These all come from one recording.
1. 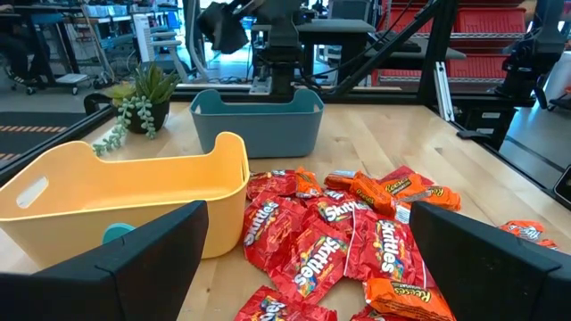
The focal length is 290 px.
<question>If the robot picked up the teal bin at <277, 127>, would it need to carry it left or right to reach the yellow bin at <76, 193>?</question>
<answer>left</answer>
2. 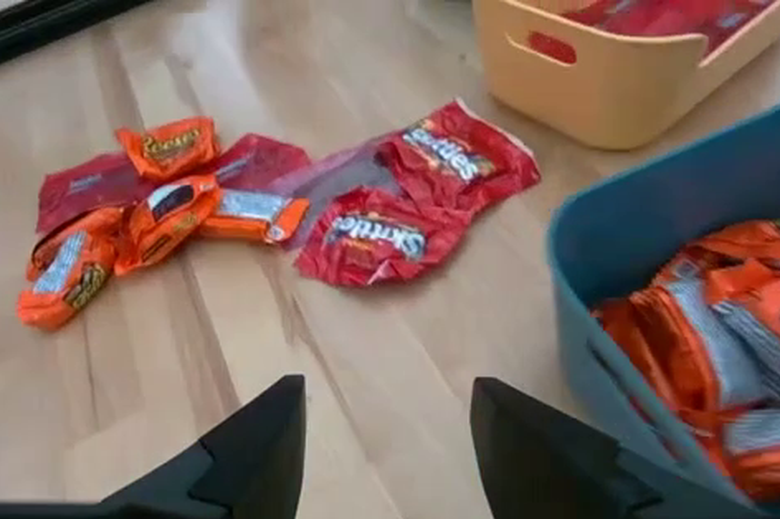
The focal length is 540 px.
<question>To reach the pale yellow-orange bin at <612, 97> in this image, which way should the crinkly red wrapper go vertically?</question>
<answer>up</answer>
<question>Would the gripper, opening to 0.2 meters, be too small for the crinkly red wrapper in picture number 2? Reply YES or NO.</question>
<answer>NO</answer>
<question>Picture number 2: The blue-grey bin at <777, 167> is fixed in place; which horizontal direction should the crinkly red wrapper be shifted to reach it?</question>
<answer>right</answer>
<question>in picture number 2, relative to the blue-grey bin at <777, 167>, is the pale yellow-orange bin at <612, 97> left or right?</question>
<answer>left</answer>
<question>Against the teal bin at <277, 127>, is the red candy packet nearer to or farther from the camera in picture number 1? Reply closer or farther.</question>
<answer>closer</answer>
